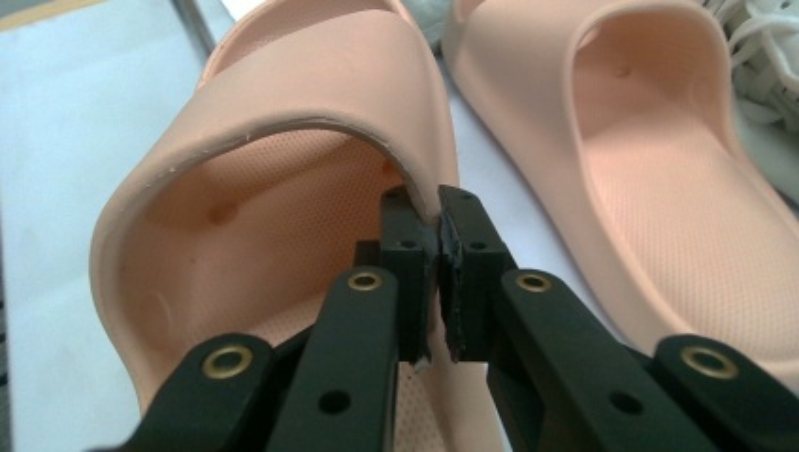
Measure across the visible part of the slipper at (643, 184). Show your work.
True span ≈ 9.8 cm
Edge pixels: (563, 237), (732, 127)
Apparent span = √((732 - 563)² + (237 - 127)²) = 202 px
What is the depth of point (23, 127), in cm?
26.1
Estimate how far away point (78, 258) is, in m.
0.212
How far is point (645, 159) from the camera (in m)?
0.204
